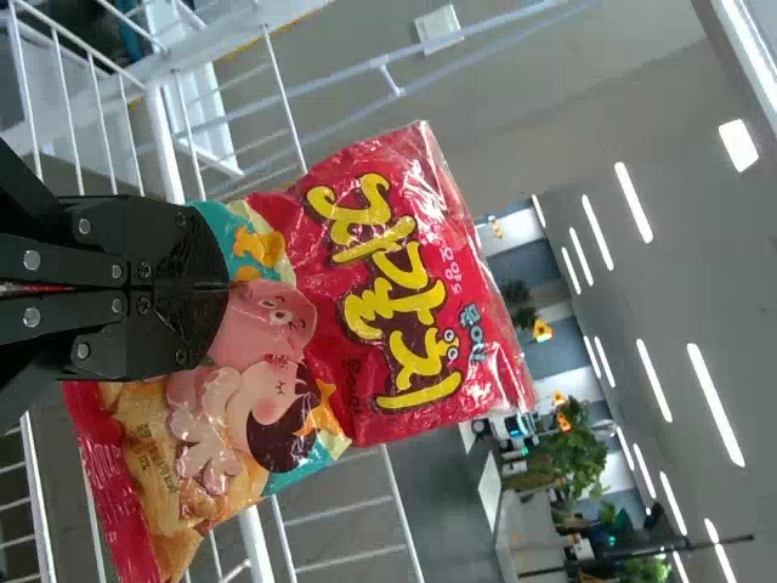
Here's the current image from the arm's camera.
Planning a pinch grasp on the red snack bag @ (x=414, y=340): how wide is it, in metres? 0.090 m.
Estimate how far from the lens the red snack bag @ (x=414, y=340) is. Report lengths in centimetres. 22.2 cm.
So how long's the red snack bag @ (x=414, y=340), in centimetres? 14.4 cm.
